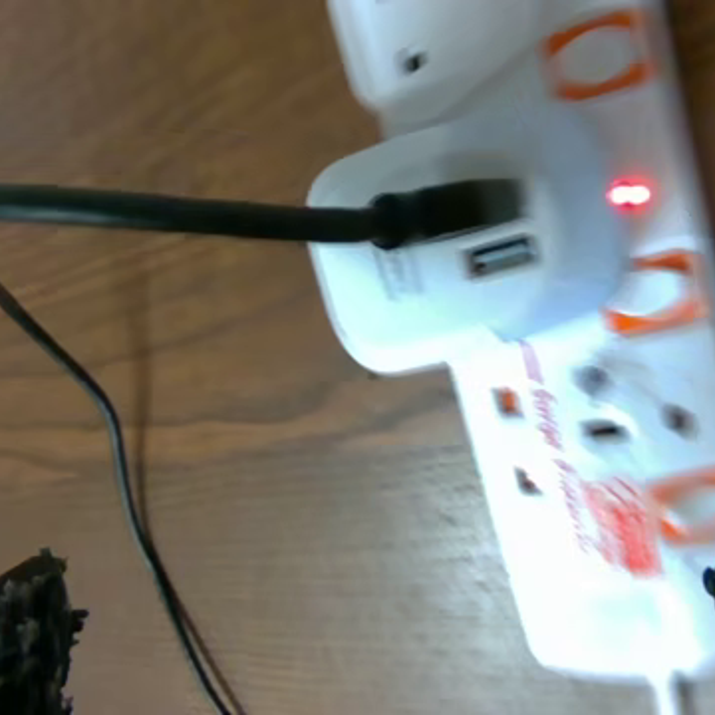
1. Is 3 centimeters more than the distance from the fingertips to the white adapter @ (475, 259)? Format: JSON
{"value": false}
